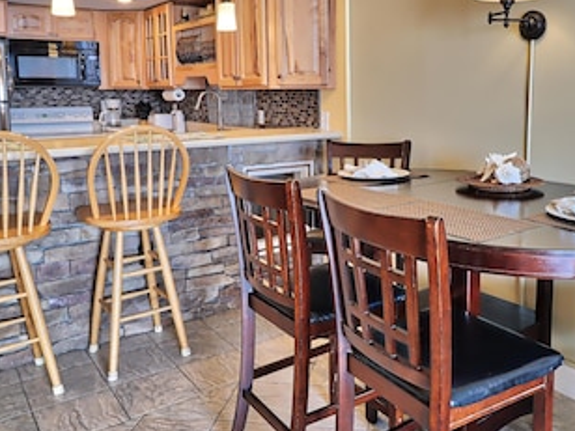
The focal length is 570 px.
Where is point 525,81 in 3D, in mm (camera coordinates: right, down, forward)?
(1047, -590, 2337)

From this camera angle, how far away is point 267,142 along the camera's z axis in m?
3.36

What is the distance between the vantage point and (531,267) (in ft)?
4.26

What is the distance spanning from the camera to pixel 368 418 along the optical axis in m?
2.26

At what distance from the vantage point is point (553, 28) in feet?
7.16

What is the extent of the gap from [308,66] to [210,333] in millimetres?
1689

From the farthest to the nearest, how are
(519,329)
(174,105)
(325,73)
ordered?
(174,105), (325,73), (519,329)

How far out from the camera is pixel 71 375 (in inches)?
108

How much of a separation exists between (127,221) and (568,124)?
193 centimetres

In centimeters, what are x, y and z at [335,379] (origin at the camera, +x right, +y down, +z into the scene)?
(18, 58, 209)

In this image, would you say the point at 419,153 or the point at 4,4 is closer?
the point at 419,153

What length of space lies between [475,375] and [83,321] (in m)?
2.21

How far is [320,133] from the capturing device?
3.50 meters

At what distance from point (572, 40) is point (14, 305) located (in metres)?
2.75

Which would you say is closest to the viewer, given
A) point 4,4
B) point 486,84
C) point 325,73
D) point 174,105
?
point 486,84

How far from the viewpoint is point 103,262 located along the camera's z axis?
9.27ft

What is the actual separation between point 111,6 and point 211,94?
1.28 metres

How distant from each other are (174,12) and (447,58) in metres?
2.90

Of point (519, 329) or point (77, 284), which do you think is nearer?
point (519, 329)

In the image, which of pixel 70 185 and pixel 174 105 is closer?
pixel 70 185

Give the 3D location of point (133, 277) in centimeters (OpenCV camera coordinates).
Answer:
(-75, 29, 299)

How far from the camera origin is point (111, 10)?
5.51 metres

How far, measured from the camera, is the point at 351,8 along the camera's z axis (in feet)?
10.9
